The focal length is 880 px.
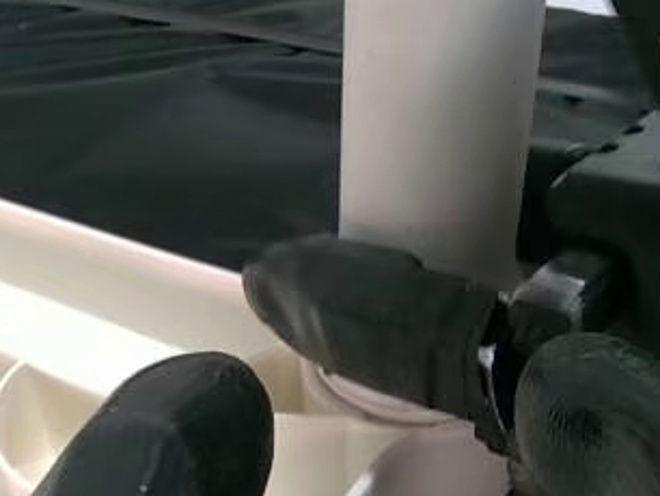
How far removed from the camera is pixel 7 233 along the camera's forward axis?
22.6 centimetres

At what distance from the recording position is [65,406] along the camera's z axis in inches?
7.60

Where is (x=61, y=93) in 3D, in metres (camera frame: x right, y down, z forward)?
(-0.111, -0.064, 0.369)

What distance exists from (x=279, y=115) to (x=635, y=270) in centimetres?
23.2

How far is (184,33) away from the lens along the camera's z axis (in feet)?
1.422

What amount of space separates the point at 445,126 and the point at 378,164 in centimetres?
1.4

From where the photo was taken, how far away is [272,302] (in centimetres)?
16.6

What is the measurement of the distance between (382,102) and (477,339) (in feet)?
0.149

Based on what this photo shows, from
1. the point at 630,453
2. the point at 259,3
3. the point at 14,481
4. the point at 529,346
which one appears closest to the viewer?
the point at 630,453

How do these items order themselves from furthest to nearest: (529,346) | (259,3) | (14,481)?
(259,3) → (14,481) → (529,346)

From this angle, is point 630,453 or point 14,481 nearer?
point 630,453

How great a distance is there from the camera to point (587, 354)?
0.094 m

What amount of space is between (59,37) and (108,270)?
0.847ft

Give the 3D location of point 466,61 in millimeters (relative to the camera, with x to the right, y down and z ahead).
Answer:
(22, -30, 144)

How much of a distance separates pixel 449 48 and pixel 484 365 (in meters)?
0.051

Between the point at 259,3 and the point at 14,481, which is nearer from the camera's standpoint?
the point at 14,481

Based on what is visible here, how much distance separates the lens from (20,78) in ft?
1.268

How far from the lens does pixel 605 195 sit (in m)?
0.137

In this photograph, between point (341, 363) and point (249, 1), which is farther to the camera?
point (249, 1)

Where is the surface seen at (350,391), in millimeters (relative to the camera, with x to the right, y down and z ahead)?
(4, 27, 166)

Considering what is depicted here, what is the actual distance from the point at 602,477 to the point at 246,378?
4.1 centimetres

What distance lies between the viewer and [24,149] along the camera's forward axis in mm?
325

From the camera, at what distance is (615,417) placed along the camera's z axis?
7.9 cm
